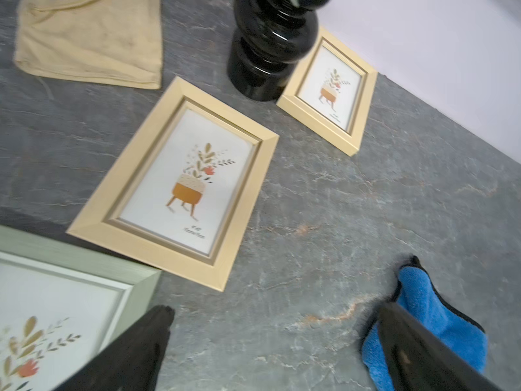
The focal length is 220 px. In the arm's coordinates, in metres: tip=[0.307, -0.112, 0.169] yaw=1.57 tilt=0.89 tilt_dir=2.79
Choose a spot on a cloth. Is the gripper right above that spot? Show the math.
Cloth: at (95, 41)
Spot straight below the gripper: (211, 294)
Offset right in the image: about -0.154 m
Offset up in the image: about 0.255 m
Image right, in the arm's axes = (cos(yaw), sin(yaw)) = (cos(1.57), sin(1.57)) = (0.001, 1.000)
Image up, in the arm's axes = (-sin(yaw), cos(yaw)) = (-1.000, 0.001)
Move = offset right * image right + offset up * image up = -0.154 * (0.001, 1.000) + 0.255 * (-1.000, 0.001) = (-0.255, -0.154) m
New position = tip + move = (0.307, -0.112) + (-0.255, -0.154) = (0.052, -0.266) m
Distance to move = sqrt((-0.255)^2 + (-0.154)^2) = 0.298 m
Lined up (within 0.02 m)? 0.298 >= 0.02, so no
